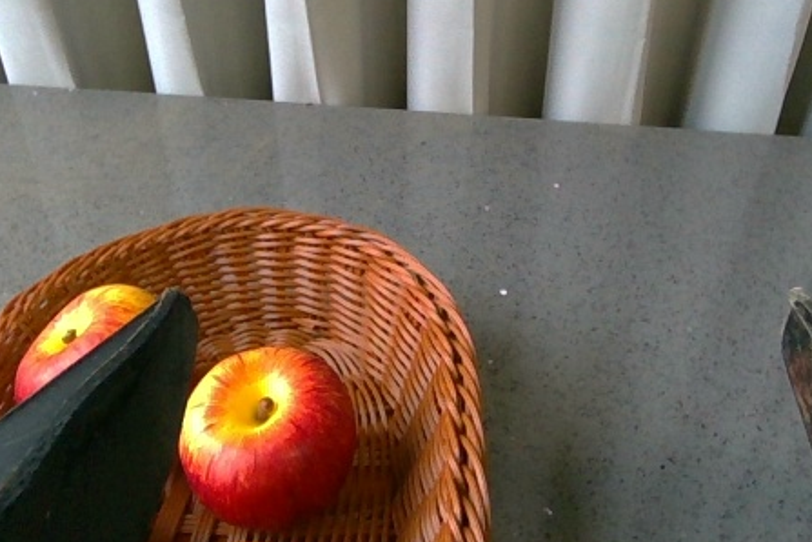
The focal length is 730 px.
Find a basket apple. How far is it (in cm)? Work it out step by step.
Position in the image: (269, 426)
Endpoints: (267, 348), (267, 530)
Apparent size = 530 − 348 = 182 px
Actual size ≈ 6.9 cm
Depth = focal length × actual size ÷ apparent size = 730 × 6.9 ÷ 182 = 27.7 cm
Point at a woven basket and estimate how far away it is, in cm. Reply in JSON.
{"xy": [269, 277], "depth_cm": 41.5}
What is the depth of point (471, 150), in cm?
62.5
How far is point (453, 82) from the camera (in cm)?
65.5
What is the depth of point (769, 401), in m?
0.394
